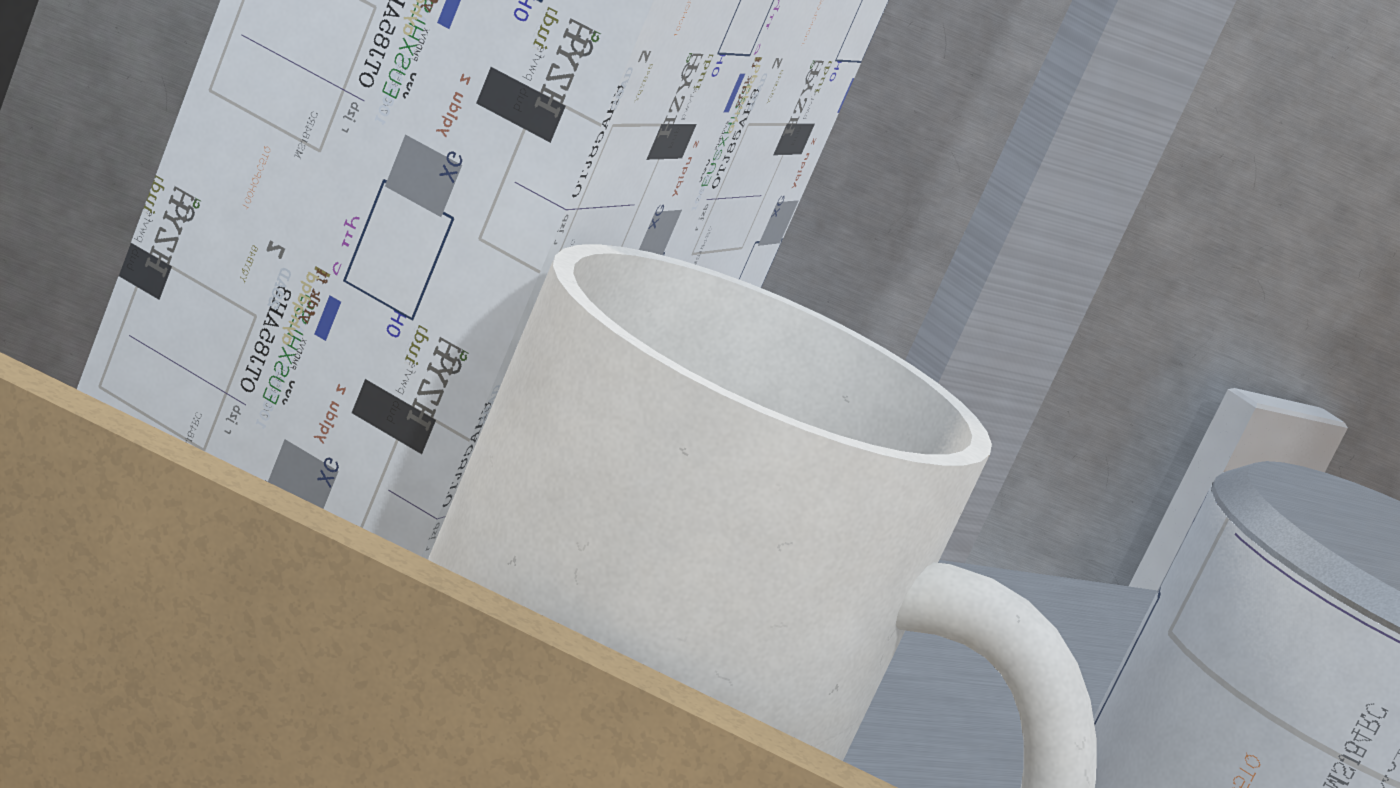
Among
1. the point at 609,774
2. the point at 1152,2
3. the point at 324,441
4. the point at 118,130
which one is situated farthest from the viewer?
the point at 118,130

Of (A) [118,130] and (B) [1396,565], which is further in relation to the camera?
(A) [118,130]

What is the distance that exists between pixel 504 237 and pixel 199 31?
7.557 ft

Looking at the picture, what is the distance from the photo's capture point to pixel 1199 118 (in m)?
2.67

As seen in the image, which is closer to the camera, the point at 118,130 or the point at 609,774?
the point at 609,774

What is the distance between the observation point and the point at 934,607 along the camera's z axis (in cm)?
35.3

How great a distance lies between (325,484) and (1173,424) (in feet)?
7.99

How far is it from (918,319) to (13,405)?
241.1 cm

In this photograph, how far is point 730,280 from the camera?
15.44 inches

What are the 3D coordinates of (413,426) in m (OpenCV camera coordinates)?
(-0.044, 0.005, 0.395)

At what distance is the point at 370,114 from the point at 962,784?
230 mm

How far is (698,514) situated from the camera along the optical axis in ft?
1.10

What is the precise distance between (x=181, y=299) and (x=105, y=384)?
21mm

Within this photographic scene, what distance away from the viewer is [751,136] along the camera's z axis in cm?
43.2

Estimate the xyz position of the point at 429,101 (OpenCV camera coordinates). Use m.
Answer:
(-0.041, -0.044, 0.388)

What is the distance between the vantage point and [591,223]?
39.1cm

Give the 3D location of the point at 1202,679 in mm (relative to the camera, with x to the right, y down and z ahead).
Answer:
(79, 45, 405)

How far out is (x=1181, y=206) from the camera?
8.851ft

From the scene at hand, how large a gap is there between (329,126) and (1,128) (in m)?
2.35

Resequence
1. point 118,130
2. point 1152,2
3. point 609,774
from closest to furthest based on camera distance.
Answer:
point 609,774 < point 1152,2 < point 118,130

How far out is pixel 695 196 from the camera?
16.67 inches

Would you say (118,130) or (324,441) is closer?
(324,441)

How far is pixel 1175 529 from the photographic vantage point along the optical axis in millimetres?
2701
